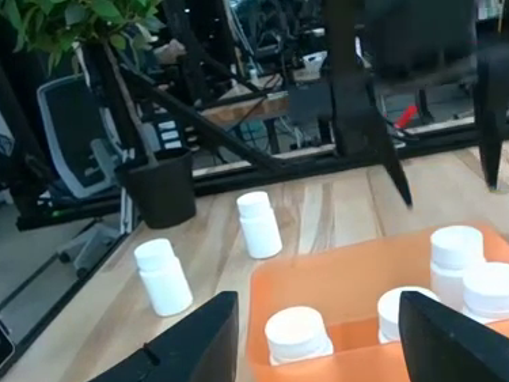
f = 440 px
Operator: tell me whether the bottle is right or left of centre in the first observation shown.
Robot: Left
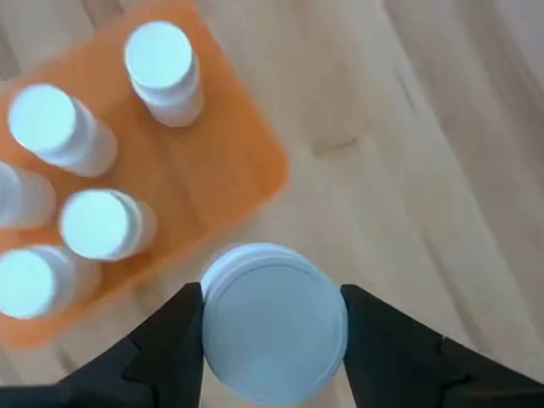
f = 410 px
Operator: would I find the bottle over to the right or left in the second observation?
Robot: Left
